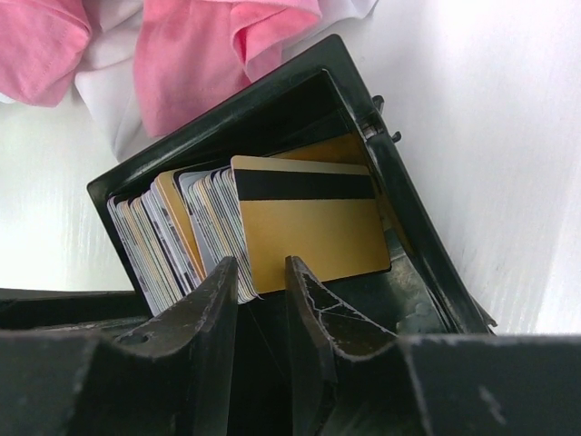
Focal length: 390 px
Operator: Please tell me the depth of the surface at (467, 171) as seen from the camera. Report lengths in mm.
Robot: About 211 millimetres.
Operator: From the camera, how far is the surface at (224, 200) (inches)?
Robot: About 6 inches.
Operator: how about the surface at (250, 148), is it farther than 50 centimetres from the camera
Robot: No.
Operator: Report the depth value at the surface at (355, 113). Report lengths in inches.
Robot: About 6 inches.
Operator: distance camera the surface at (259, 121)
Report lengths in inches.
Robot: About 6 inches.
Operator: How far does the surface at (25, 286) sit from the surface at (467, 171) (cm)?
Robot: About 30 centimetres.
